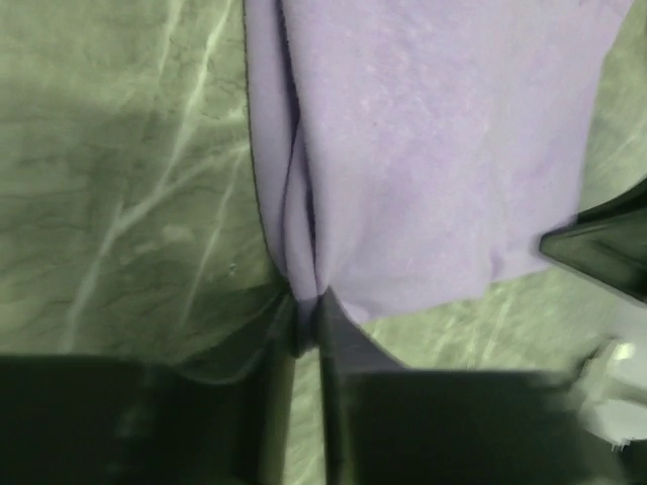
What is the true 3D distance from the point at (536, 182) to the point at (285, 198) in inches?
=> around 7.9 inches
Nearer to camera: the point at (285, 198), or the point at (536, 182)?
=> the point at (285, 198)
Given the point at (291, 471) and the point at (519, 224), return the one farther from the camera.
=> the point at (519, 224)
Do you think the point at (34, 200) or the point at (296, 47) is closer to the camera?
=> the point at (34, 200)
